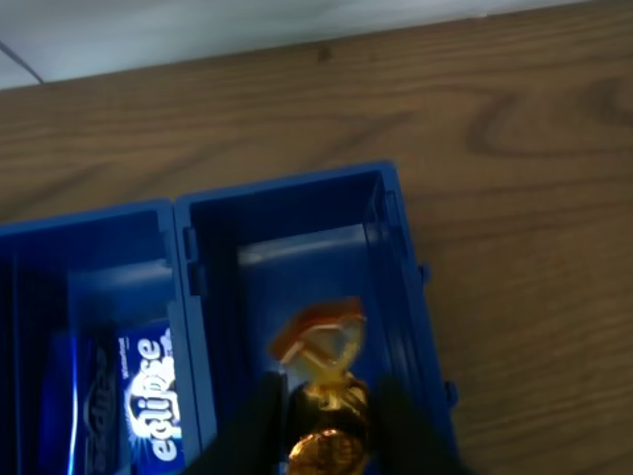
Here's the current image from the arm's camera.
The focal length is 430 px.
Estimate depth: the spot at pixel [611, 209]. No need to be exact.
roughly 270 millimeters
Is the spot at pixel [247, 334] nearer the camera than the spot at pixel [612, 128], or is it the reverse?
the spot at pixel [247, 334]
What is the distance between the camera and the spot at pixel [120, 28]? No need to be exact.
roughly 257 millimeters
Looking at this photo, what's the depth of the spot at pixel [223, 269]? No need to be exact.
roughly 222 millimeters
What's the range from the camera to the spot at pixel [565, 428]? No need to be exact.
roughly 239 millimeters
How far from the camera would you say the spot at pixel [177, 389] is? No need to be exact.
roughly 171 millimeters
